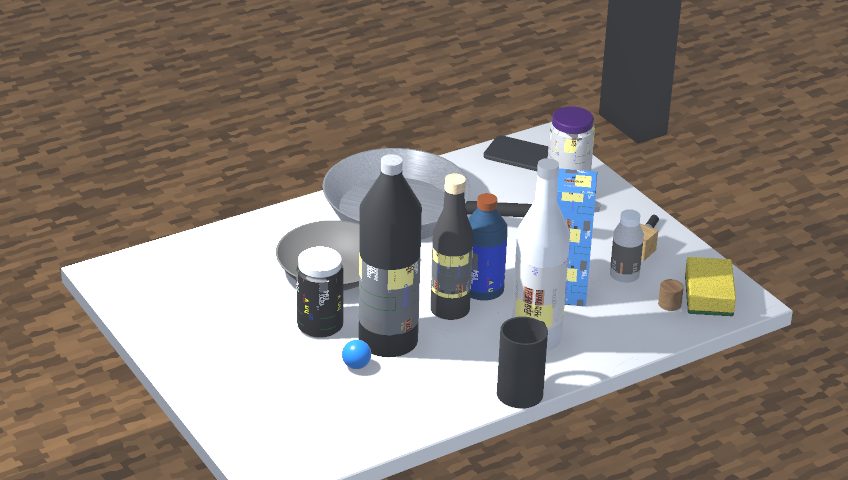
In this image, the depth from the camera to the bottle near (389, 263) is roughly nine feet.
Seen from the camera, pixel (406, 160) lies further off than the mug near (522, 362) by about two feet.
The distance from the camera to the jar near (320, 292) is nine feet.
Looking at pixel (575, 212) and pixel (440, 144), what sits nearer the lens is pixel (575, 212).
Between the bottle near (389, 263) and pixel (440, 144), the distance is six feet.
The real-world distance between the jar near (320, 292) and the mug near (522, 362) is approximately one foot.
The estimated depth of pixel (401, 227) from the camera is nine feet.
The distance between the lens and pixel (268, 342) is ten feet.
